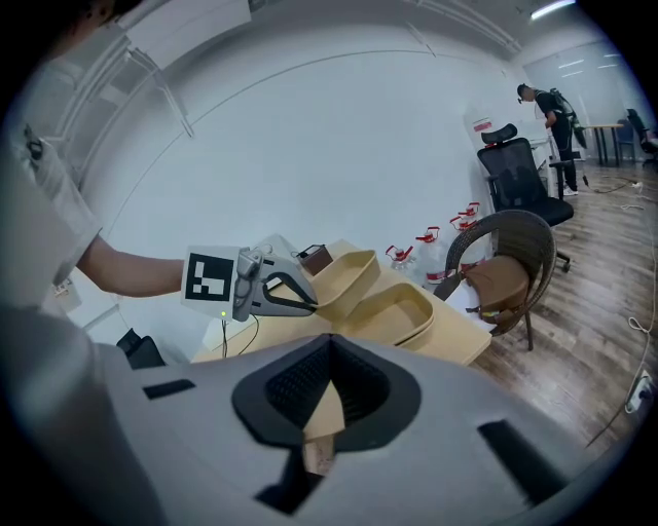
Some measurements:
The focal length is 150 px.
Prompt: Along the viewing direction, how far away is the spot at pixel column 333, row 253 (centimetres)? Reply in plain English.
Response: Looks like 87.0 cm.

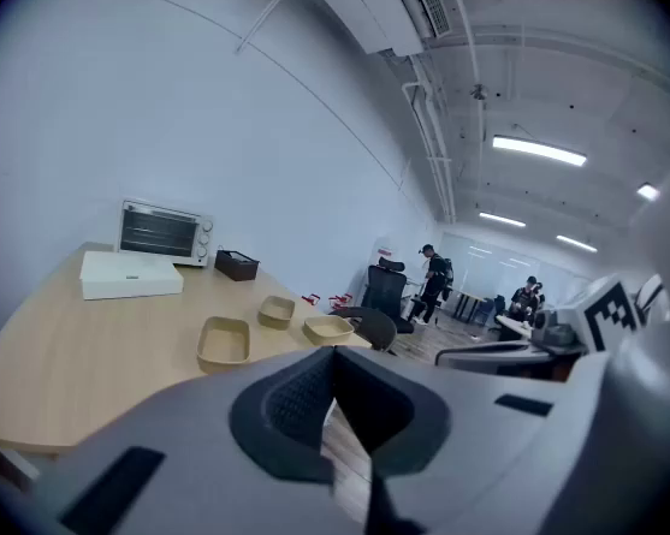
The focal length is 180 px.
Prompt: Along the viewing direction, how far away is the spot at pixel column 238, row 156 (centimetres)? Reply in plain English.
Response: Looks like 90.9 cm.

